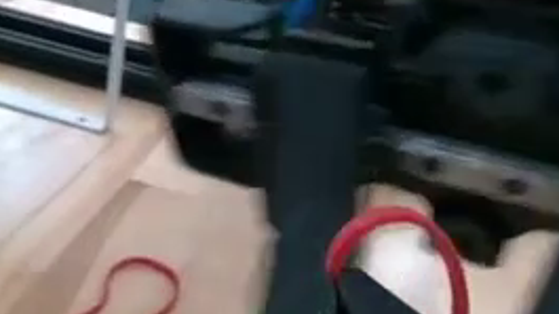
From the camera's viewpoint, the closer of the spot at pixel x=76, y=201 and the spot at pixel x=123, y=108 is the spot at pixel x=76, y=201.
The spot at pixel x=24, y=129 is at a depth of 0.427 m.
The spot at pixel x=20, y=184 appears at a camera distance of 0.369 m.
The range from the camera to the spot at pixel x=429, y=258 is 0.392 m.
